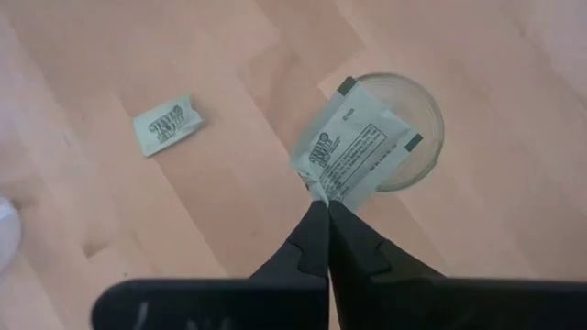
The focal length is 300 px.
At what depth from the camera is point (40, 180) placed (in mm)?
253

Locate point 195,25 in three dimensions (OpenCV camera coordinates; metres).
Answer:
(-0.080, -0.115, 0.243)

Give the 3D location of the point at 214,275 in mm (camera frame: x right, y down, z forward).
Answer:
(-62, 86, 231)

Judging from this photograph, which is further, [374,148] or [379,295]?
[374,148]

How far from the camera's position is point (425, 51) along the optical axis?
0.22 meters

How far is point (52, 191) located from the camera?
0.825ft

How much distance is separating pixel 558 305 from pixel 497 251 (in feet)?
0.70

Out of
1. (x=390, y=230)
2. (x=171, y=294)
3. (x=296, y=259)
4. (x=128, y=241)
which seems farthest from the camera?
(x=128, y=241)

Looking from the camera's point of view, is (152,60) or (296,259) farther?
(152,60)

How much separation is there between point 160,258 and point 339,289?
202mm

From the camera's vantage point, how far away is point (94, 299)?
24.2 cm

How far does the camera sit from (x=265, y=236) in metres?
0.23

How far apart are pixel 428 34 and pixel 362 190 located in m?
0.17

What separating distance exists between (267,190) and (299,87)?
83 mm

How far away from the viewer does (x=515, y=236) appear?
0.678 feet

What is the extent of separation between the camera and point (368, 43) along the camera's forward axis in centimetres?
22.5

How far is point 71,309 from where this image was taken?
0.24 m

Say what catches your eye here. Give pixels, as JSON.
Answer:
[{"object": "glass cup", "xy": [424, 115]}]
